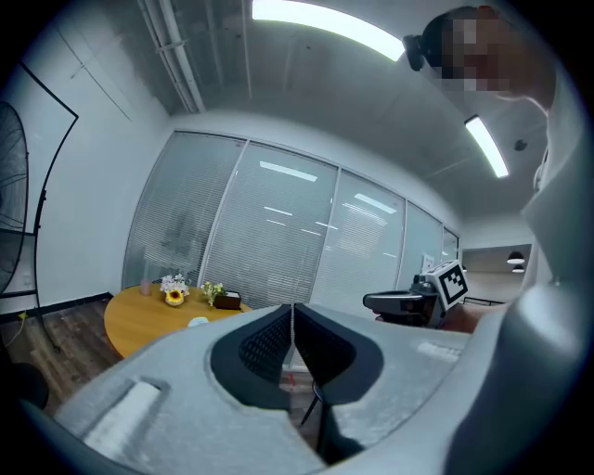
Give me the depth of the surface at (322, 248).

around 1.43 m

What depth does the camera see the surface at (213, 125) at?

around 1.35 m

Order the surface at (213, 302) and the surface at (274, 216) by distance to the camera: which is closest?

the surface at (213, 302)

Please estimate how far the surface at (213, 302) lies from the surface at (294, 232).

around 0.95 m

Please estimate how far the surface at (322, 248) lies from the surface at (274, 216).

around 0.59 m

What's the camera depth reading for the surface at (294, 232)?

around 1.40 m

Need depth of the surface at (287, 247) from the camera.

around 1.38 m

